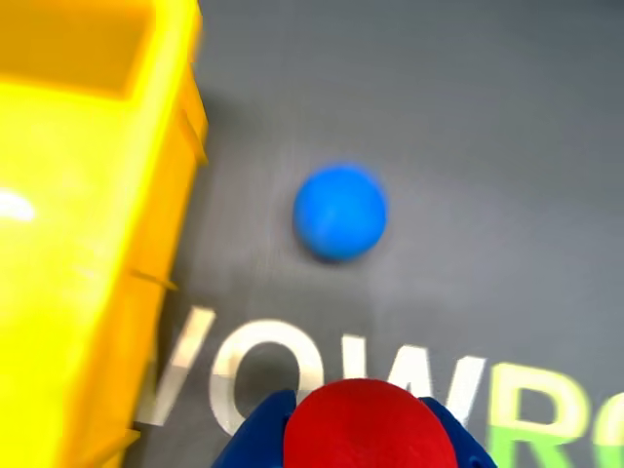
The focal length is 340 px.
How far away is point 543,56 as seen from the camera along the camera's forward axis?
0.588 ft

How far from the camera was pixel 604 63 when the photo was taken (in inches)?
7.09

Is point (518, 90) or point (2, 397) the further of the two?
point (518, 90)

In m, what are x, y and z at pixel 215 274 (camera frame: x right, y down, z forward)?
(-0.041, 0.015, 0.146)

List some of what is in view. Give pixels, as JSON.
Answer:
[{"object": "red ball", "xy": [370, 424]}]

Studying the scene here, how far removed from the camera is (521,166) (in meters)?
0.16

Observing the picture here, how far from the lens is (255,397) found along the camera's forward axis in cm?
13.4

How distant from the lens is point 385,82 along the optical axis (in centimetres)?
17.0

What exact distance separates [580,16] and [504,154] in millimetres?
109

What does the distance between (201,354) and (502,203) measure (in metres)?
0.15

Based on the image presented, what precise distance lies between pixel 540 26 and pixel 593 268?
0.13 meters

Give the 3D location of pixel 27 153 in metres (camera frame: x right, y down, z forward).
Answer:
(-0.125, -0.038, 0.149)

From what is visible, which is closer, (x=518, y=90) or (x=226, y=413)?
(x=226, y=413)

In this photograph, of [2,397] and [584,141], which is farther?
[584,141]

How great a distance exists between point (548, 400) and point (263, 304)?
0.12 m

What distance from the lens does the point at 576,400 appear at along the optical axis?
138 mm

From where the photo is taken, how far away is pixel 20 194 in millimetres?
145

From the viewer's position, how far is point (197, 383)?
13.5 centimetres
